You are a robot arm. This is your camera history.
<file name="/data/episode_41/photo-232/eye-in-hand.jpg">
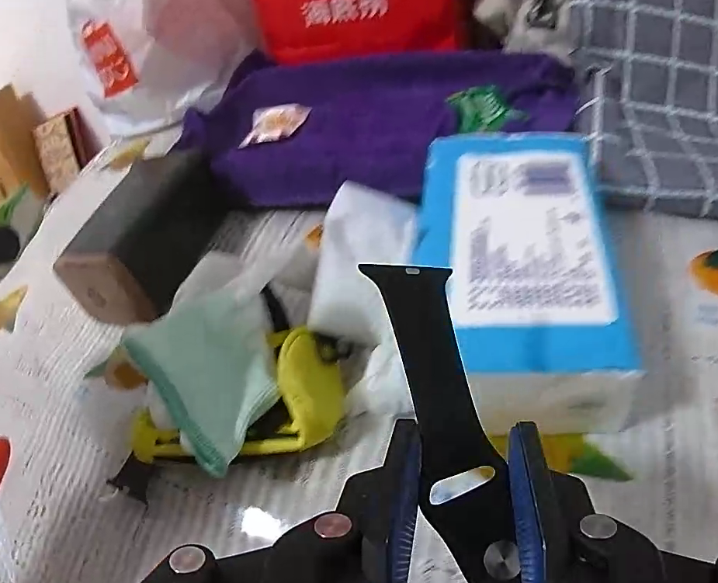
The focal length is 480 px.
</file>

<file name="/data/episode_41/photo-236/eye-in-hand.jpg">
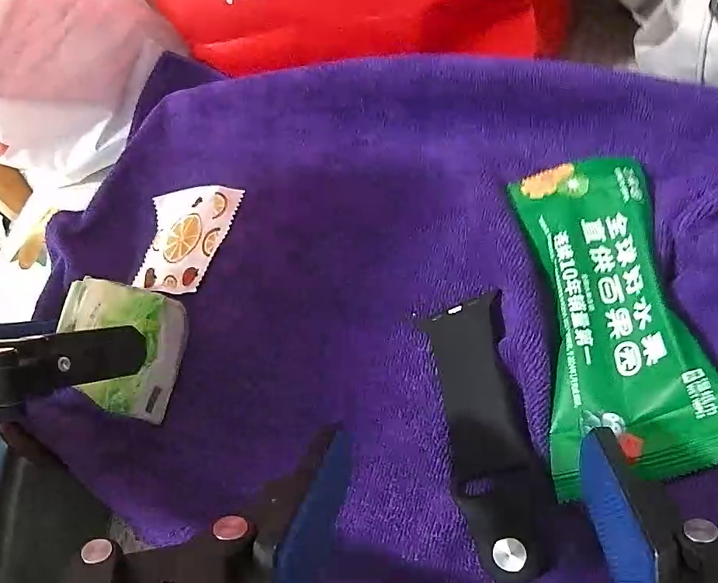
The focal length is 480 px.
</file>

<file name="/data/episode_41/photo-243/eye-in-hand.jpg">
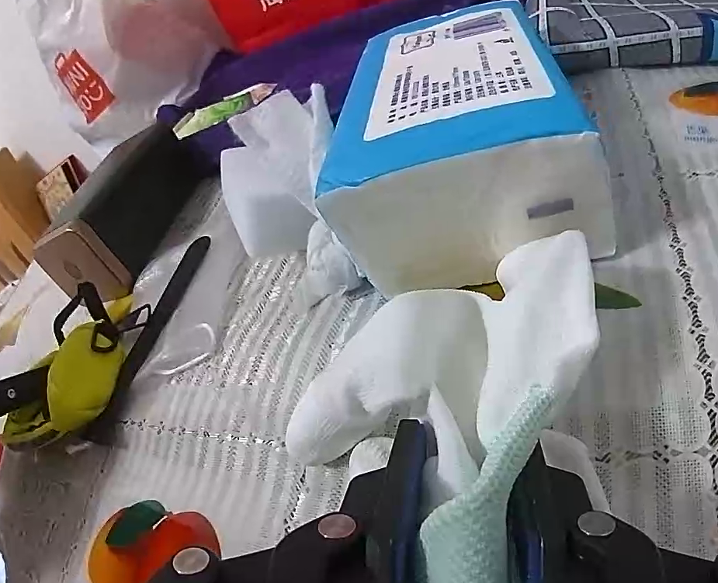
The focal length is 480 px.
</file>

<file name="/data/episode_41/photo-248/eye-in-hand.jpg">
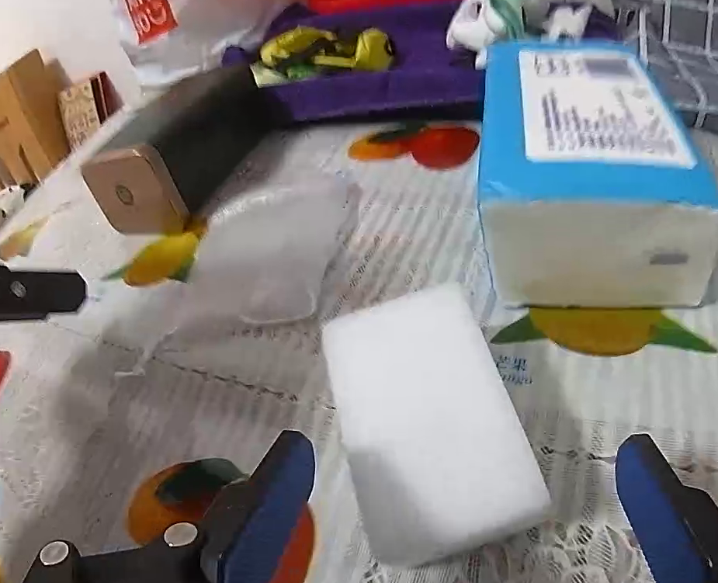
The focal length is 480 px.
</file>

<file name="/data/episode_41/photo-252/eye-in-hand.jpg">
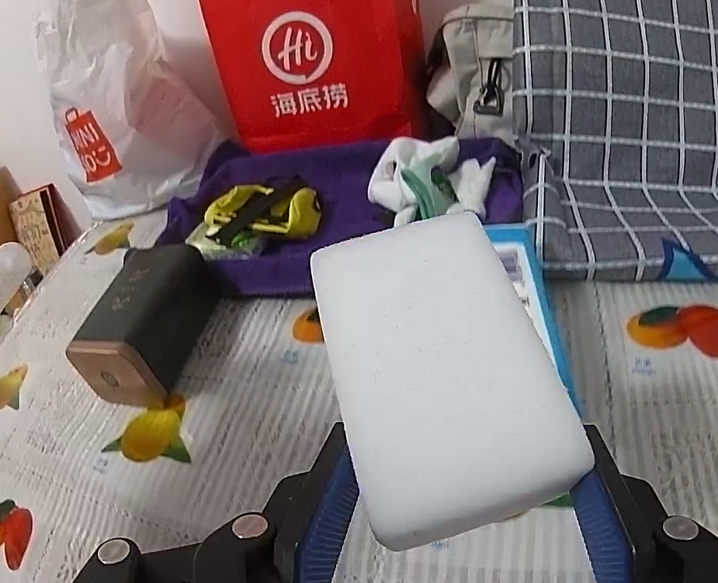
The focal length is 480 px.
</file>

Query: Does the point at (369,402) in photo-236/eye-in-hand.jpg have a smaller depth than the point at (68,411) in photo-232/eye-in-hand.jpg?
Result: yes
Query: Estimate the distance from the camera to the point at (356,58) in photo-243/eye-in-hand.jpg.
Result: 16.1 inches
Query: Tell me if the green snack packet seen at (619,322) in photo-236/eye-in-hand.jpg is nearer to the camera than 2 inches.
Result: no
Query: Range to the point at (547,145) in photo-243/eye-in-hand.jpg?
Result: 4.8 inches
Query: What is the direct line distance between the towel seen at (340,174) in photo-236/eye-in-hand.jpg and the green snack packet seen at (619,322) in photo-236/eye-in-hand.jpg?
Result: 5.6 inches
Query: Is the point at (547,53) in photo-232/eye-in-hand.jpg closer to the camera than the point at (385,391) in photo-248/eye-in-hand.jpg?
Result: no
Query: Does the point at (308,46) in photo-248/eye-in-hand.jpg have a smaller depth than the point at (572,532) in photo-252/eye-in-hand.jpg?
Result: no
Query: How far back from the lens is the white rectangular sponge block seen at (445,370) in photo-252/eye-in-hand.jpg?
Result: 4.0 inches
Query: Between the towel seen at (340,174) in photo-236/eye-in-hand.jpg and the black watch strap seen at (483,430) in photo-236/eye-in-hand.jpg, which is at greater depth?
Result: the towel
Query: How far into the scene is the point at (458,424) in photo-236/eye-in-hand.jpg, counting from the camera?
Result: 5.6 inches
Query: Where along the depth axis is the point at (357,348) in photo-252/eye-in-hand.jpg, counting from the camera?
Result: 4.4 inches
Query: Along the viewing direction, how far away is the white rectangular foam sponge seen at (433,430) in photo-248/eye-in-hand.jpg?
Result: 4.9 inches
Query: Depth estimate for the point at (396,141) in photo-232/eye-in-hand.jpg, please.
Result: 14.9 inches
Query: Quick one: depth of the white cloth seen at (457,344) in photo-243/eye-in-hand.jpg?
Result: 4.9 inches
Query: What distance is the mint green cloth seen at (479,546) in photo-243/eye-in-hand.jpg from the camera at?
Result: 2.9 inches
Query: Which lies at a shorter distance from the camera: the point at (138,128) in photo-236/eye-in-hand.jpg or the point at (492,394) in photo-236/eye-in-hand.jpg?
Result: the point at (492,394) in photo-236/eye-in-hand.jpg
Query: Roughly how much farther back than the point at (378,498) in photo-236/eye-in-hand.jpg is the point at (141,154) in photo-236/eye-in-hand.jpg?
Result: 4.9 inches
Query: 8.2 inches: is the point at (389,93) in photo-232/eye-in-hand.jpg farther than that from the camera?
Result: yes
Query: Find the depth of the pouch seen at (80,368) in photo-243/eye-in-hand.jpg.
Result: 8.3 inches
